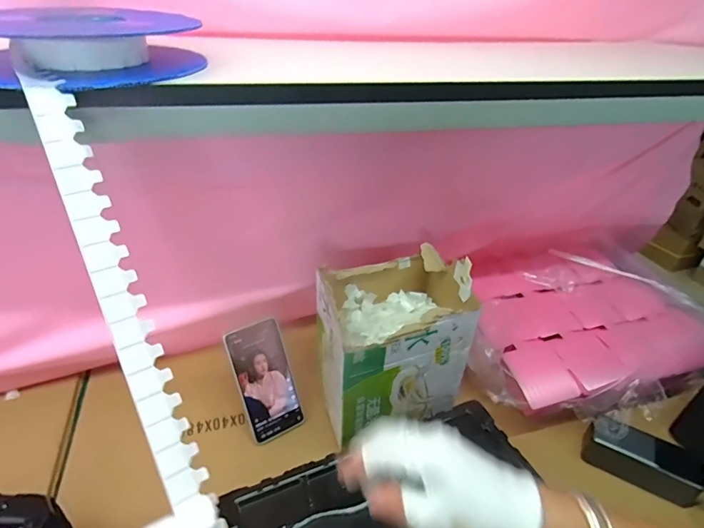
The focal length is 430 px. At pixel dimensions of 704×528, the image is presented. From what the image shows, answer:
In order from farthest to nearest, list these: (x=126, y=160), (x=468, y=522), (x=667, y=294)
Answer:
(x=667, y=294), (x=126, y=160), (x=468, y=522)

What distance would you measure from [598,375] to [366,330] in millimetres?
347

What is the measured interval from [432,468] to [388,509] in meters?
0.045

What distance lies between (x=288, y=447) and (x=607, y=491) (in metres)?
0.454

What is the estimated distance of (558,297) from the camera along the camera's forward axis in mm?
769

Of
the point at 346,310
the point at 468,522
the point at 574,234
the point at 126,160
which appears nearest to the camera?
the point at 468,522

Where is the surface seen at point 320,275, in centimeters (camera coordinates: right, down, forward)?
(-4.1, 1.5, 57.5)

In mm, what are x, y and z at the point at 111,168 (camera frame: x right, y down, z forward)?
(-299, -119, 536)

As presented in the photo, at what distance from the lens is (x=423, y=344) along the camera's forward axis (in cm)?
53.4

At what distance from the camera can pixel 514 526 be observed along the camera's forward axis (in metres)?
0.297

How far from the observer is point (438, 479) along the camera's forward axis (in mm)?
313

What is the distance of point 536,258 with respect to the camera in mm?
868

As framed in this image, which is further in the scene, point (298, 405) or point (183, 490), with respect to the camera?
point (298, 405)

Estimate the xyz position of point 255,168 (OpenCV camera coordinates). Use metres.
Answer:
(-0.137, -0.135, 0.609)

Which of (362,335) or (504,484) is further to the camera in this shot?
(362,335)

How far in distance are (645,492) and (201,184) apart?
73.5 cm

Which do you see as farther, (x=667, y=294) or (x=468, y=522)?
(x=667, y=294)

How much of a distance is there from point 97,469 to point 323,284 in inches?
16.60

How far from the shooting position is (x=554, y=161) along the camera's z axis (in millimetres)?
910

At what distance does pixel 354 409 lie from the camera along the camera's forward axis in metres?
0.550

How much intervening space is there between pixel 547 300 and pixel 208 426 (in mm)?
596

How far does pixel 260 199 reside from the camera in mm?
628

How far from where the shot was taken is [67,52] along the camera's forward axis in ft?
1.179
